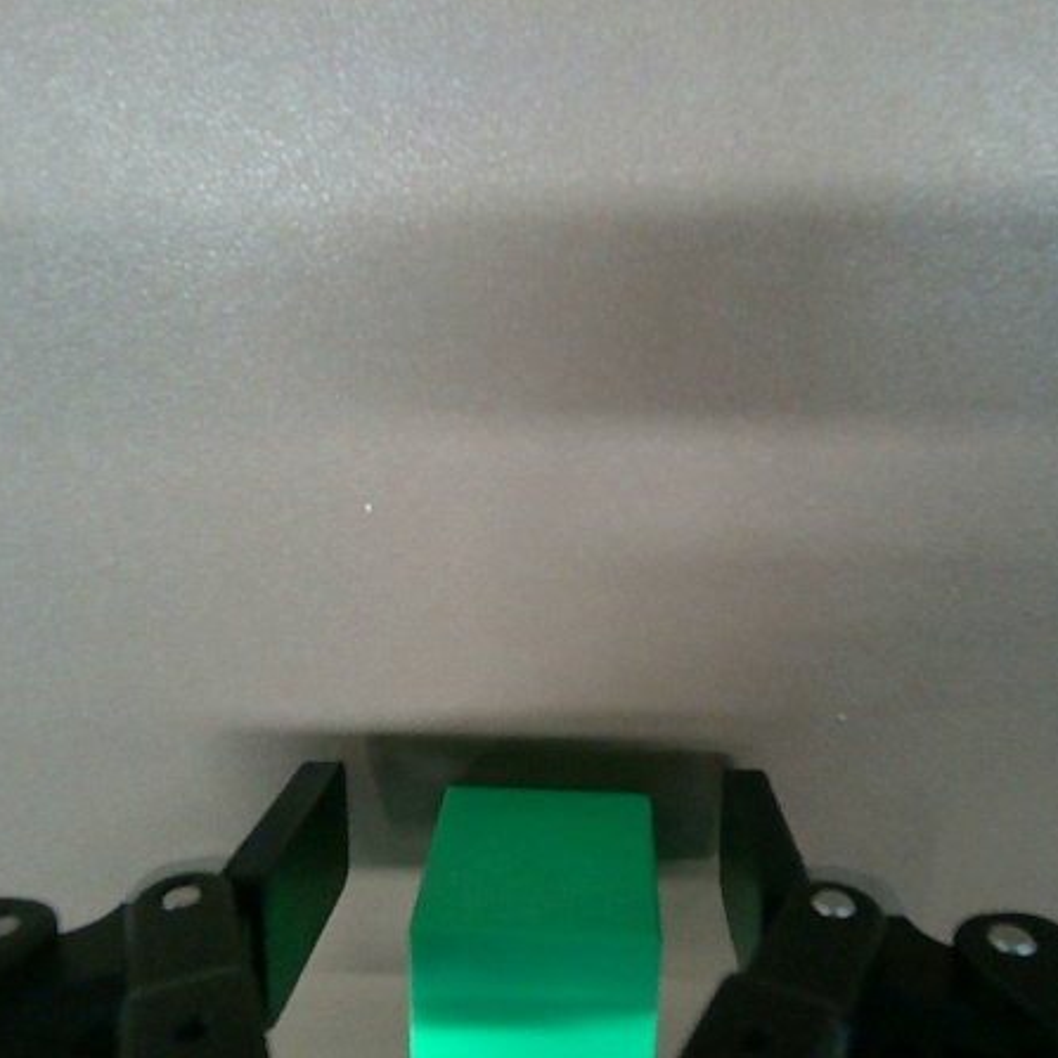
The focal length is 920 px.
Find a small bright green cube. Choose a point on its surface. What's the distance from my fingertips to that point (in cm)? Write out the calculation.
Where the fingertips would meet: at (532, 847), depth ≈ 16.4 cm
Small bright green cube: at (538, 914), depth ≈ 12.4 cm
Forward = object depth − fingertip depth = 12.4 − 16.4 = -4.0 cm
Right of the fingertips ≈ 0.3 cm
Down from the fingertips ≈ -0.6 cm
Straight-line distance = √(forward² + right² + down²) = √((-4.0)² + 0.3² + (-0.6)²) = 4.1 cm
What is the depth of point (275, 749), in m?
0.150
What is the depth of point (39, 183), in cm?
12.9
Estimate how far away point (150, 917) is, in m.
0.109
